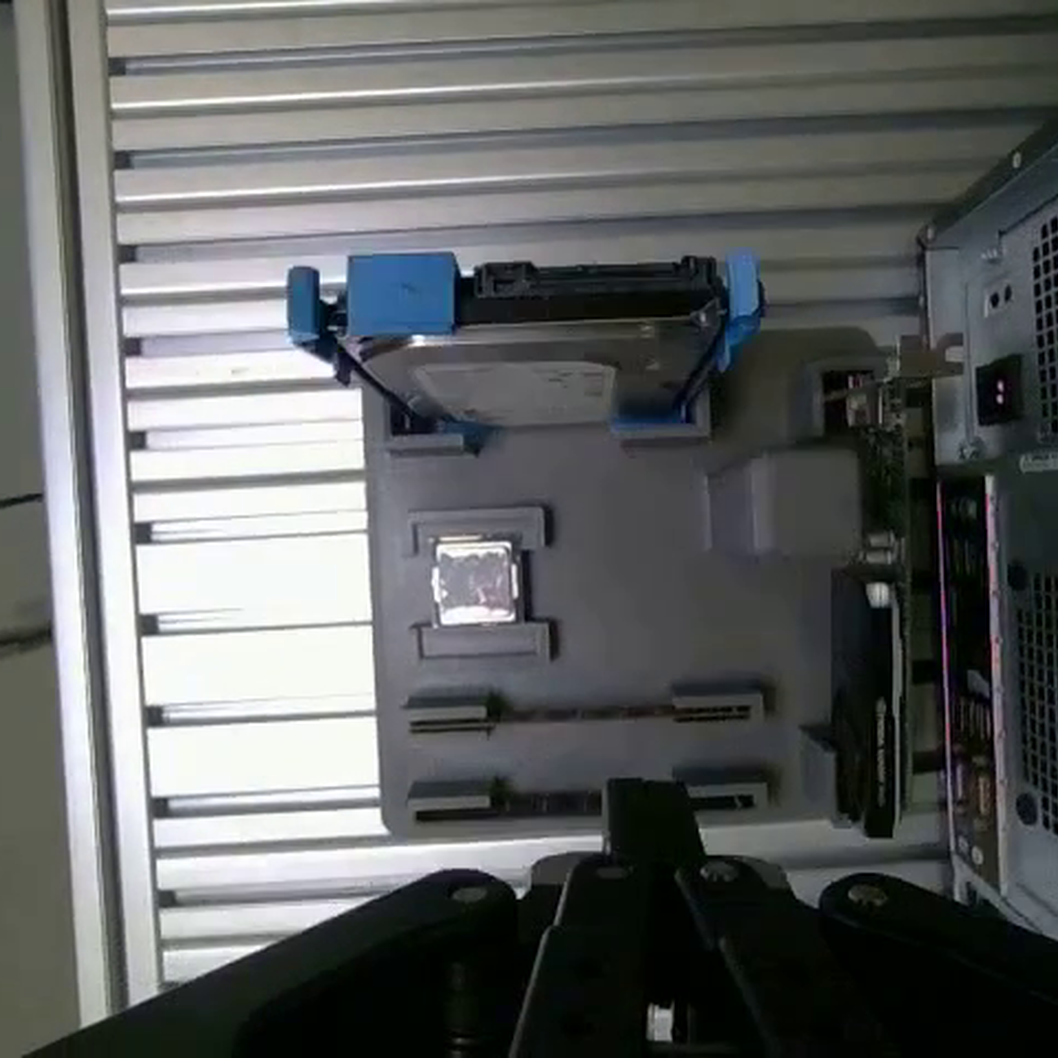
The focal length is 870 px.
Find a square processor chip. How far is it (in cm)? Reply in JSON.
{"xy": [474, 580], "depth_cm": 35.1}
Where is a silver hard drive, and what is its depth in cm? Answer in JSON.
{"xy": [532, 351], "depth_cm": 23.1}
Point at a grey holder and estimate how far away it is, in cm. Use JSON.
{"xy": [607, 585], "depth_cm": 36.3}
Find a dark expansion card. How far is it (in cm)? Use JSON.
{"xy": [878, 642], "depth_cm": 29.2}
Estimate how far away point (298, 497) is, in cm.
37.0
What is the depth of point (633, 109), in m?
0.370
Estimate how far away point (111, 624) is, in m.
0.368
